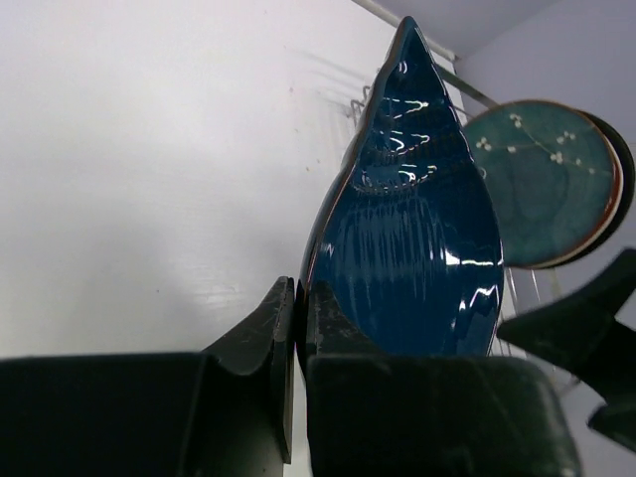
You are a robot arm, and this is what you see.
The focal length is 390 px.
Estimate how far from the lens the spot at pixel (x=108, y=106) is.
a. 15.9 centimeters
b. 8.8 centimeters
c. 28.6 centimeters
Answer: c. 28.6 centimeters
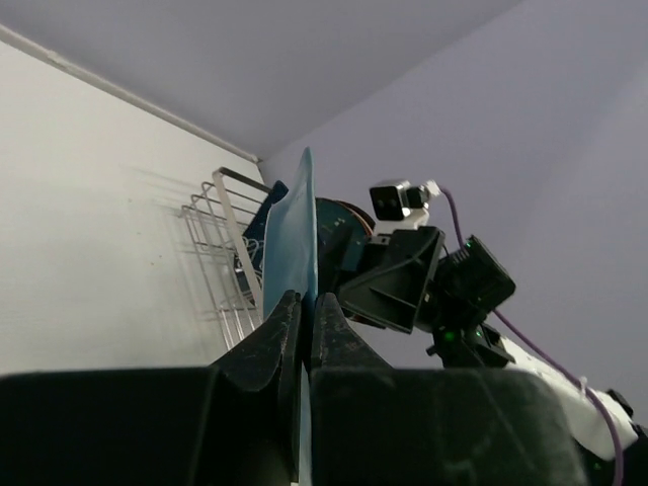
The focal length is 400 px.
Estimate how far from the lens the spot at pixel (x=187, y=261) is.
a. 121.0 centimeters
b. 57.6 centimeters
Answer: b. 57.6 centimeters
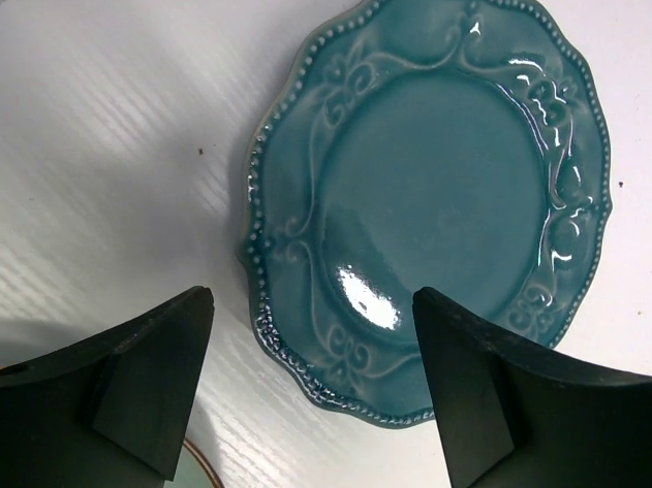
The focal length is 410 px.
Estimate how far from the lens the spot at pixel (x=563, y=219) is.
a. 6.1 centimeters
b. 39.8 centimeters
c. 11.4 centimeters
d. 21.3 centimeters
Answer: d. 21.3 centimeters
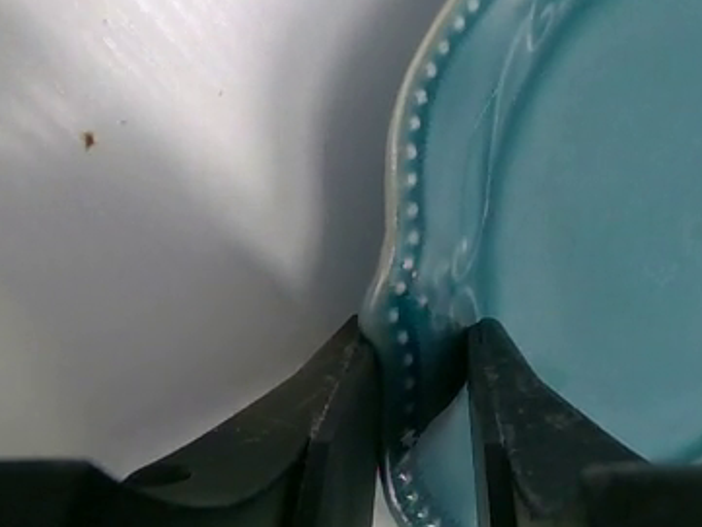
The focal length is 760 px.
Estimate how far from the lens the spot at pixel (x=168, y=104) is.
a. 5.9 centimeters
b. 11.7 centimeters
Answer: b. 11.7 centimeters
